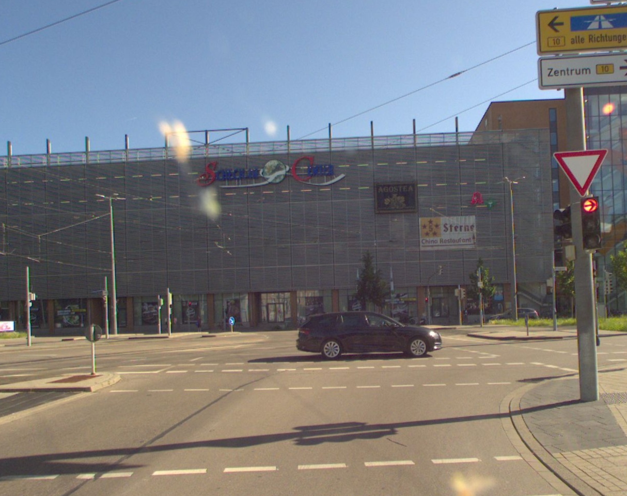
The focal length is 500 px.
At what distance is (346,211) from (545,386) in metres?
55.0

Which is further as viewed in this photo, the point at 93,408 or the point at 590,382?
the point at 590,382

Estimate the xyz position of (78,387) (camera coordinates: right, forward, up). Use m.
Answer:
(-4.57, 9.86, -2.70)

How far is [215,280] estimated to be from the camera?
64654mm

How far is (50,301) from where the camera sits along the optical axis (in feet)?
221

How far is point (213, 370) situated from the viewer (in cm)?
1284

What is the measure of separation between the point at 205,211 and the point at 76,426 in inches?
2488

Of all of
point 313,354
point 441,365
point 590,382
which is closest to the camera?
point 590,382

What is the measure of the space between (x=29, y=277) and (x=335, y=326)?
64.1 metres

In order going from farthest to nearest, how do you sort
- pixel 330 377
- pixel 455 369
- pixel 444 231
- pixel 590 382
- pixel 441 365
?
pixel 444 231
pixel 441 365
pixel 455 369
pixel 330 377
pixel 590 382

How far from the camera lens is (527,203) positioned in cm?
6324

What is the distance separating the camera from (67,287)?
6695cm

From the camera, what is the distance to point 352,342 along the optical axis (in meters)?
15.2

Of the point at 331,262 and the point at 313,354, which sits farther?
the point at 331,262

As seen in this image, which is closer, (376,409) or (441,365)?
(376,409)

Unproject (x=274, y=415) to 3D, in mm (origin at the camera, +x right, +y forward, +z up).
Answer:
(-567, 7281, -2460)

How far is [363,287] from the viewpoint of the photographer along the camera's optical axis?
5392cm

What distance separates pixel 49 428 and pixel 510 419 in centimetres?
627

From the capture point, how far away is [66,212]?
68.2 metres

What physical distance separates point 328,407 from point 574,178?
5.35 meters

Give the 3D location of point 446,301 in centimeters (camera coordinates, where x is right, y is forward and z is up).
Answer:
(1734, 6350, -691)

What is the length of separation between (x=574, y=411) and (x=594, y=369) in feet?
18.0

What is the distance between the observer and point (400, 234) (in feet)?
205
